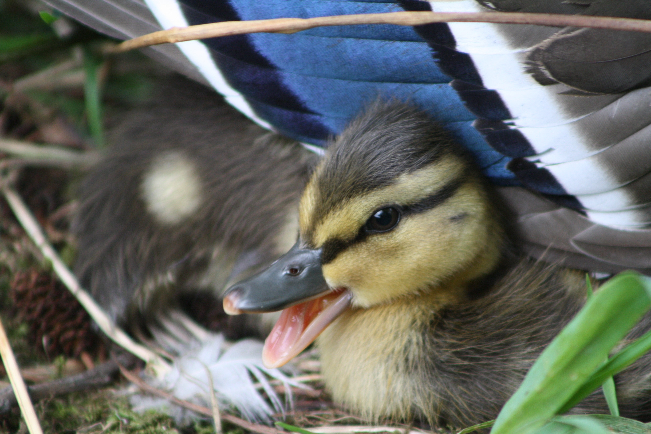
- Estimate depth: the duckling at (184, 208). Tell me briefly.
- 191 millimetres.
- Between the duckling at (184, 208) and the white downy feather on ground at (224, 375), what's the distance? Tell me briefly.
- I get 36 millimetres.
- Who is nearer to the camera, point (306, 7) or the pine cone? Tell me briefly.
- point (306, 7)
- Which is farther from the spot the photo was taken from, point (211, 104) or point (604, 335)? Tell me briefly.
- Probably point (211, 104).
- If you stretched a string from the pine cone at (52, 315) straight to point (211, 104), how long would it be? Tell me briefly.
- Close to 55 millimetres.
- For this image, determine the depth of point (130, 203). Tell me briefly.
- Looks like 194 millimetres.
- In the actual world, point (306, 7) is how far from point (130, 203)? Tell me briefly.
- roughly 61 millimetres
